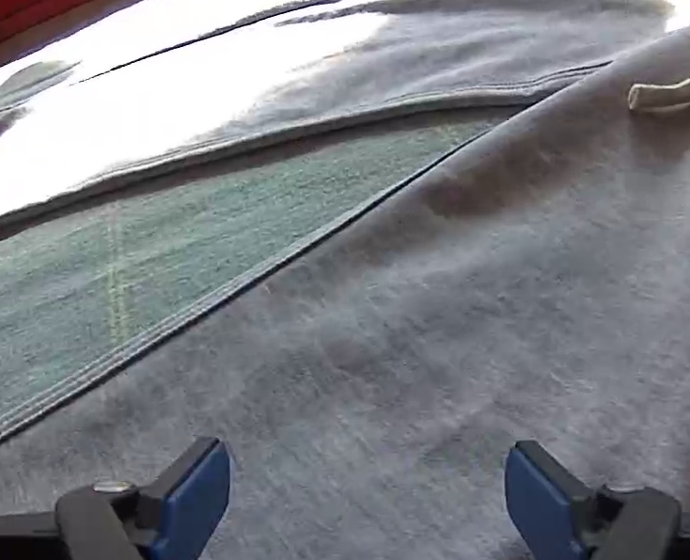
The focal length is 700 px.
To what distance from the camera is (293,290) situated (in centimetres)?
25.1

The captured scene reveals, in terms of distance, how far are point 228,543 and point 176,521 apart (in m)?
0.075

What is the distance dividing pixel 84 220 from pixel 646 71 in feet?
0.898

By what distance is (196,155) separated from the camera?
33.9 cm

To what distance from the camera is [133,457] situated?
0.210 m

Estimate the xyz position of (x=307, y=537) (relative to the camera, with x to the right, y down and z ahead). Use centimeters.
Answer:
(-1.0, 6.7, 17.5)

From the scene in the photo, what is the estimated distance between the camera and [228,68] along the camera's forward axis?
42.7cm

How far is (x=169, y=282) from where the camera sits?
27.7 centimetres

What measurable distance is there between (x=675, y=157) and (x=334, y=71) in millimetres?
196

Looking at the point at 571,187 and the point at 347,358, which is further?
the point at 571,187

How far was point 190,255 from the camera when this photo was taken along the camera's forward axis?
0.942ft

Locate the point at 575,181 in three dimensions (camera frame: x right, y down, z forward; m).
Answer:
(0.089, -0.038, 0.261)

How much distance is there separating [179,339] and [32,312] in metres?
0.085

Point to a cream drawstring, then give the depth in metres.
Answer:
(681, 93), 0.267 metres

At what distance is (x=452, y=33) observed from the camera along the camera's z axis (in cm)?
38.9

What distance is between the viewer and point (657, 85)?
27.8 centimetres

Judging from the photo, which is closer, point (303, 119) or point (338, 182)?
point (338, 182)

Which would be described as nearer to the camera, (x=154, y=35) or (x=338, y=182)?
(x=338, y=182)
